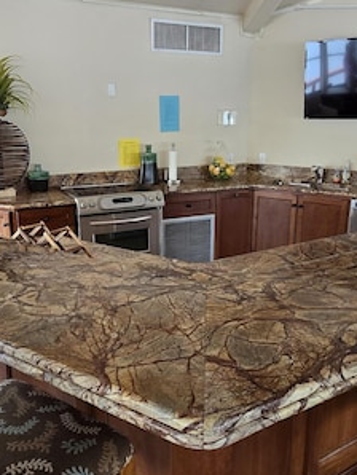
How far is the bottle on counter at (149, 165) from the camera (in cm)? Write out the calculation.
Opposite edges: (148, 144), (148, 186)
Actual span ~ 39.0 cm
Apparent span = 186 - 144 = 42 px
Focal length ~ 450 px
Distance from the camera = focal length * actual span / apparent span = 450 * 39.0 / 42 = 417.9 cm
